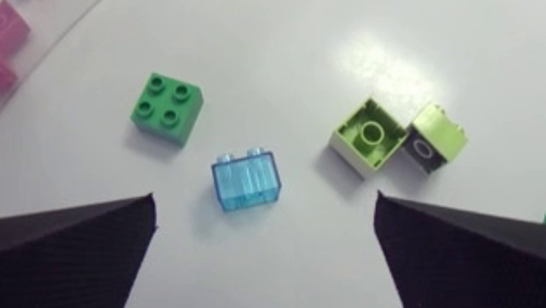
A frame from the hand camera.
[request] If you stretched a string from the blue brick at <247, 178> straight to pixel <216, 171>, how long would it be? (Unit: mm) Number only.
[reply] 16
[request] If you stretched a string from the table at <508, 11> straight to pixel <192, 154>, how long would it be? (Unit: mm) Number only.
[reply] 272
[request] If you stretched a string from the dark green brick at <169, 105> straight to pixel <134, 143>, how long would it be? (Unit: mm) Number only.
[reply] 36
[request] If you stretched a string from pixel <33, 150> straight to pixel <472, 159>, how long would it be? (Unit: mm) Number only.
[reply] 284
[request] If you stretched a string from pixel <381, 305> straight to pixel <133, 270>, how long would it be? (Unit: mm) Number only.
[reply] 159
